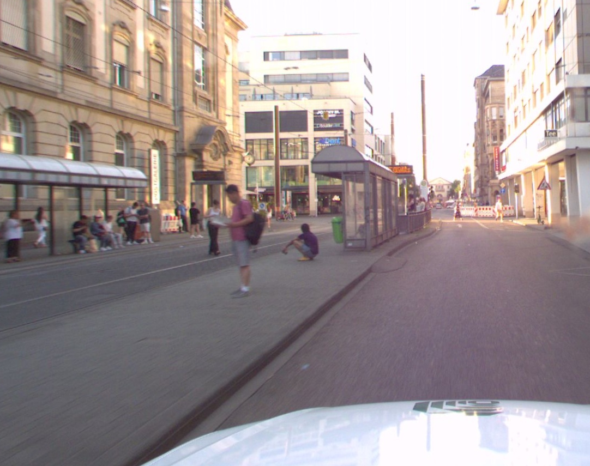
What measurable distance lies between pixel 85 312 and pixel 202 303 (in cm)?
136

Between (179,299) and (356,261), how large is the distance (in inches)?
209

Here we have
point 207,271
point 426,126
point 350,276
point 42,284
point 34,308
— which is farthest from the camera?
point 426,126

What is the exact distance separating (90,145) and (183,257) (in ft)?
45.1

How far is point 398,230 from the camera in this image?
73.4ft

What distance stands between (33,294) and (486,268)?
861 centimetres

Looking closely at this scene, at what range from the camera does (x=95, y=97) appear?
28930 millimetres

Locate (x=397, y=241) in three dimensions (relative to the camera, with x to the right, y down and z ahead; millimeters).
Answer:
(3640, 324, 18179)

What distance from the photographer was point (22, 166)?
54.9ft

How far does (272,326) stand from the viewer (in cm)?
642

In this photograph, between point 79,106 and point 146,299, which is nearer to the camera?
point 146,299

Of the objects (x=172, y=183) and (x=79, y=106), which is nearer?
(x=79, y=106)

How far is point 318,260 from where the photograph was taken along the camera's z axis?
13.1 metres

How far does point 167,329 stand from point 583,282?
7207mm

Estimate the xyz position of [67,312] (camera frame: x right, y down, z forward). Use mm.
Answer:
(-2941, 1060, 8711)

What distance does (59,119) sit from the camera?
26.6 meters

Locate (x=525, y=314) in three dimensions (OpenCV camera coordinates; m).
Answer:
(3.10, 1.11, 6.68)

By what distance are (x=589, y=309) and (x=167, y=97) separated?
32075mm

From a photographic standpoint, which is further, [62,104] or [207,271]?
[62,104]

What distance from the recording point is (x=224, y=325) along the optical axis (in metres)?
6.55

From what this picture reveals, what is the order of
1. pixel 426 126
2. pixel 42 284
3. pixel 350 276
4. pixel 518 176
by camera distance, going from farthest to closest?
pixel 518 176, pixel 426 126, pixel 42 284, pixel 350 276

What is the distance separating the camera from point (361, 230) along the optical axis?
18438 millimetres

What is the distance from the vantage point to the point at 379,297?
8.52 m
